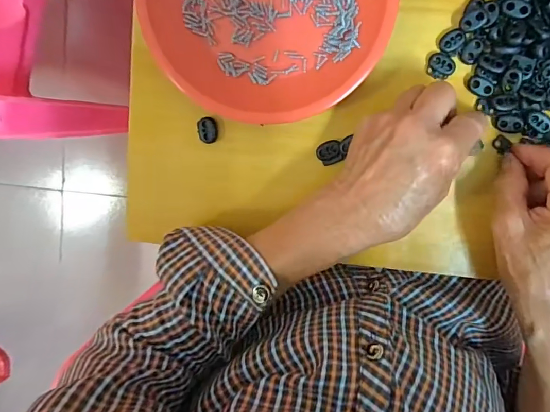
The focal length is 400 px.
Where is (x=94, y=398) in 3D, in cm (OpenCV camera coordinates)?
(-10.3, 11.1, 27.6)

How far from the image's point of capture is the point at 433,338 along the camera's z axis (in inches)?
12.20

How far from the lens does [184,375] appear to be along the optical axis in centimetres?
32.1

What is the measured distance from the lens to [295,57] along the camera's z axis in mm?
315

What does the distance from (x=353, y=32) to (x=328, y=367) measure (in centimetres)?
24.0

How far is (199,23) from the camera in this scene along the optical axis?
323 millimetres

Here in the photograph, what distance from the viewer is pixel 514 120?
0.926 ft

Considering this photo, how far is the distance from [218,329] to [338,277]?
0.104 m

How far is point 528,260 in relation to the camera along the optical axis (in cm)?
25.0

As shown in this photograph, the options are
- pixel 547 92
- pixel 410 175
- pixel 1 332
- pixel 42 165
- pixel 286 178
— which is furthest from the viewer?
pixel 1 332

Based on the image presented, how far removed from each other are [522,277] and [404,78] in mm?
172

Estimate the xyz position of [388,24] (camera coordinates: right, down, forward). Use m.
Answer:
(0.084, -0.134, 0.273)

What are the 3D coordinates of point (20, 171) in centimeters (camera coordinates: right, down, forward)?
(-65.1, -10.0, 117.3)

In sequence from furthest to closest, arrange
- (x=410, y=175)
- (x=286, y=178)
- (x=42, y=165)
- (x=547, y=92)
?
(x=42, y=165), (x=286, y=178), (x=547, y=92), (x=410, y=175)

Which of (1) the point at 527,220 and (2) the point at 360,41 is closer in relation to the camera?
(1) the point at 527,220

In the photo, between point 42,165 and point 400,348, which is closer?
point 400,348

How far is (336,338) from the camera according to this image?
28.4 centimetres

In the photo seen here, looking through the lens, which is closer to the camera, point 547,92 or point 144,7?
point 547,92

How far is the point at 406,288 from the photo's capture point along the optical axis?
0.335 m

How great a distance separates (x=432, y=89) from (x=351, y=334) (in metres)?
0.180

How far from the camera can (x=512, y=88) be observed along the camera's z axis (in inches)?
10.82

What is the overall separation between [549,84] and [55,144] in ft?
3.862

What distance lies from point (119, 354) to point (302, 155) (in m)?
0.197
